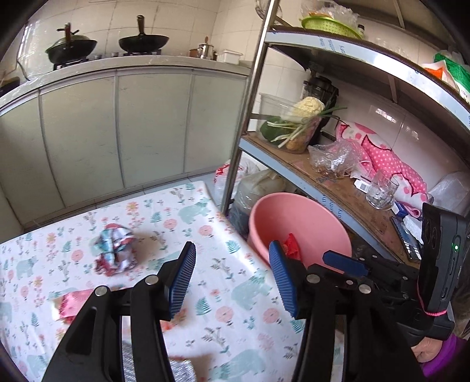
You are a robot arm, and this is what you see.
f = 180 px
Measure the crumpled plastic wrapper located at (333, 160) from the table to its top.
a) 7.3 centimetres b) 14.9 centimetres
b) 14.9 centimetres
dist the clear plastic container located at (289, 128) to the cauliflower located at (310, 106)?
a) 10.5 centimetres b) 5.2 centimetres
a) 10.5 centimetres
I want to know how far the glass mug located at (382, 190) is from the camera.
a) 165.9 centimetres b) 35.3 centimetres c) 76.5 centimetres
b) 35.3 centimetres
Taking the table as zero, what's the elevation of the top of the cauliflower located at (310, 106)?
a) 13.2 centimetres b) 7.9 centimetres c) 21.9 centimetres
c) 21.9 centimetres
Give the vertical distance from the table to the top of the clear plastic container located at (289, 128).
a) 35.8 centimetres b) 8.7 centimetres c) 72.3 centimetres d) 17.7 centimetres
d) 17.7 centimetres
